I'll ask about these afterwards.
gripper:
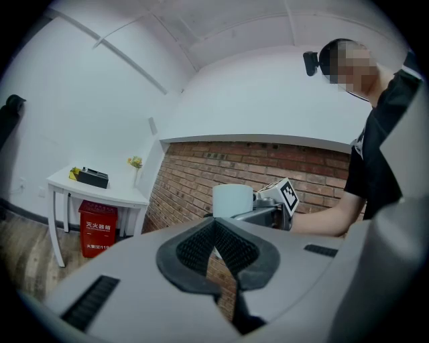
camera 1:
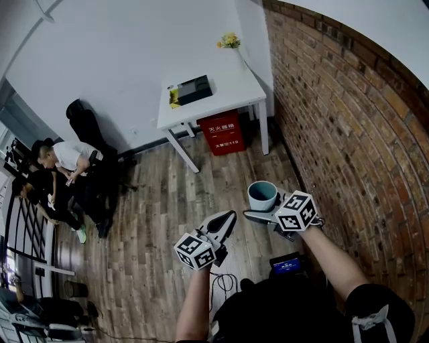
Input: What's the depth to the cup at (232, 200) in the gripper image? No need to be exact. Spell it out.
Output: Sixteen centimetres.
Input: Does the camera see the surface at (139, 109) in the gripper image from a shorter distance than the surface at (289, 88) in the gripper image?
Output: No.
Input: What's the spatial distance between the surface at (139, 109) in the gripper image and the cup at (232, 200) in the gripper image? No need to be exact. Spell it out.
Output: One hundred fifty centimetres.
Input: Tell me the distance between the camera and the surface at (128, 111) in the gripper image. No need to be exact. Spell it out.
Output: Eighty-eight centimetres.
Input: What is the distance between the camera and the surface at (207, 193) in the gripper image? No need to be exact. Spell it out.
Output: Seventy-five centimetres.
